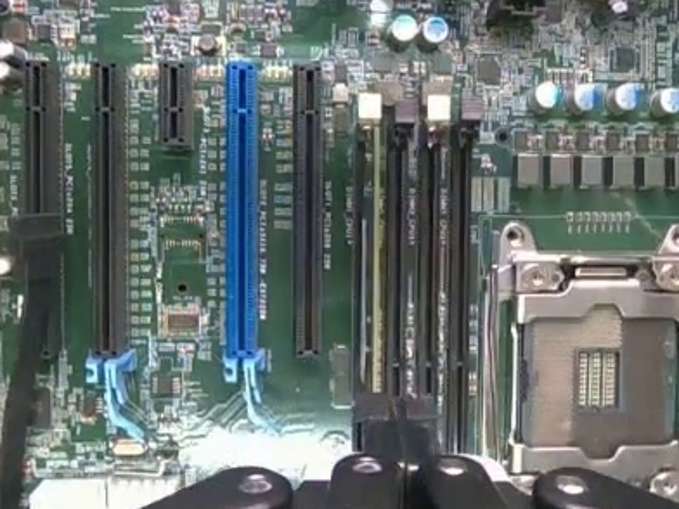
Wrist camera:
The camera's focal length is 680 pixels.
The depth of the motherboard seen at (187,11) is 211 mm.
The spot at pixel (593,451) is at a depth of 227 mm.
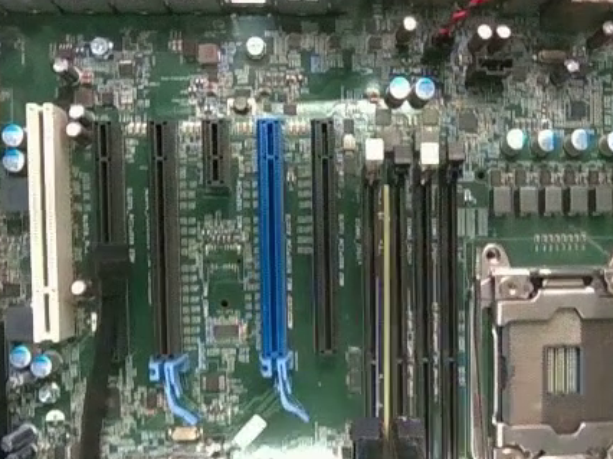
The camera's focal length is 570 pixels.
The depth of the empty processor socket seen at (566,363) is 220 mm.
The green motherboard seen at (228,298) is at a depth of 225 mm.
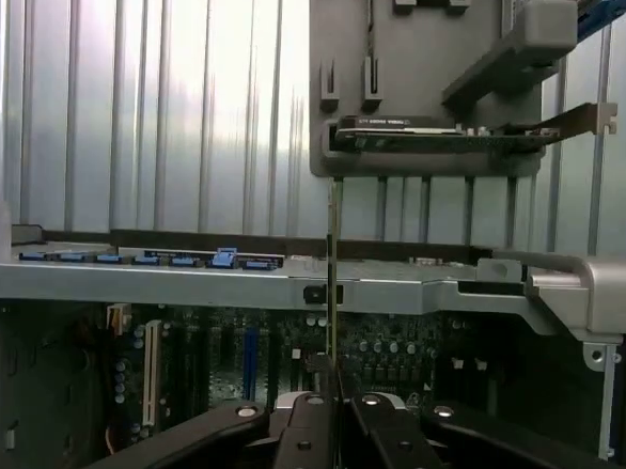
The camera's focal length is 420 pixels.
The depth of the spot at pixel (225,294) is 208 mm.
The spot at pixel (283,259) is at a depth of 340 mm.
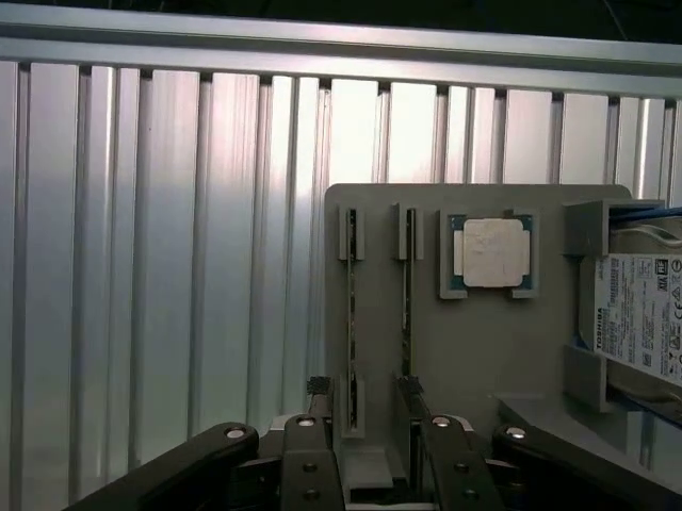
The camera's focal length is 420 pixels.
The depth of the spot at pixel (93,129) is 278 mm.
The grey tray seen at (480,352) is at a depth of 278 mm.
